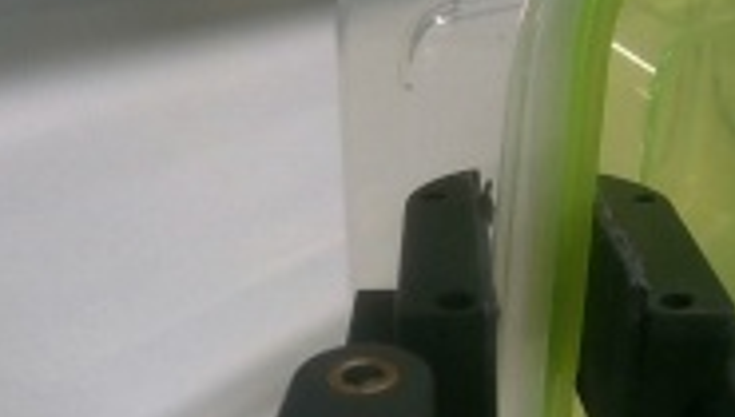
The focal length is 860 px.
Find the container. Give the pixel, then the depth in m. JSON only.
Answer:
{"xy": [713, 49], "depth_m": 0.168}

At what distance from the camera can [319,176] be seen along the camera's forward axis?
0.854ft

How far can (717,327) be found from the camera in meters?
0.078

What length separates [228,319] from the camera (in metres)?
0.222

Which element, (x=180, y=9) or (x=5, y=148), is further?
(x=180, y=9)

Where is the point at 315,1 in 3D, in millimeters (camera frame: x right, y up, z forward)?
(-16, 68, 296)

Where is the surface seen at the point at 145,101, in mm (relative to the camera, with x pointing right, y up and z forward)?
(-59, 28, 243)

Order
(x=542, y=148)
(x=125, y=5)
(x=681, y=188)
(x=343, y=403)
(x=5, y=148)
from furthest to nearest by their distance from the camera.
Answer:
(x=125, y=5) > (x=5, y=148) > (x=681, y=188) > (x=542, y=148) > (x=343, y=403)

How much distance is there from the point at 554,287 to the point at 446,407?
0.92 inches

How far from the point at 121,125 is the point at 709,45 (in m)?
0.149

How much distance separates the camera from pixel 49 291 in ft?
0.668

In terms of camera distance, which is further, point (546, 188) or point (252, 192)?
point (252, 192)

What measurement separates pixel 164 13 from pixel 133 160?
5.3cm

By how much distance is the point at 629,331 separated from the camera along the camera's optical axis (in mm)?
82

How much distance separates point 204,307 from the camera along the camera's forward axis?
221 millimetres

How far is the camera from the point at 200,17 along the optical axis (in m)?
0.267

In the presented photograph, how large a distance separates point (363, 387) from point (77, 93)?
0.180 metres

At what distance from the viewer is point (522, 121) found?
3.88 inches
